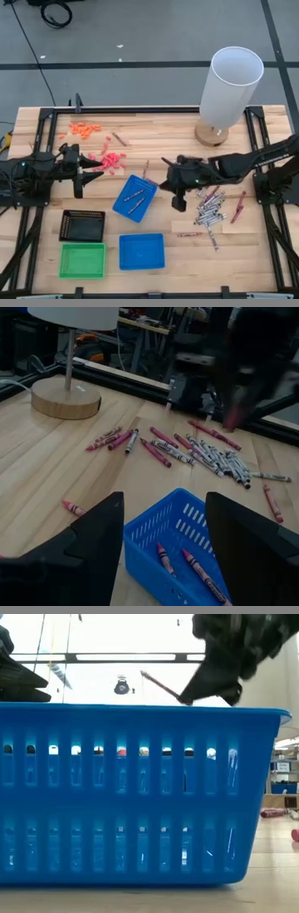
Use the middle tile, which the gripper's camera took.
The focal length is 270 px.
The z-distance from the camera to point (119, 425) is 21.8 inches.
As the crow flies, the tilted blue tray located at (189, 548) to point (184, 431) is 13.0 inches.
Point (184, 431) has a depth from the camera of 23.9 inches.
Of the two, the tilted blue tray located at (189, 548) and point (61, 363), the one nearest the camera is the tilted blue tray located at (189, 548).
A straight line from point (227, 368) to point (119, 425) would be 11.7 inches long.
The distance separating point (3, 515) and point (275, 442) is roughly 24.5 inches.
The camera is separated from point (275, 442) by 26.8 inches.
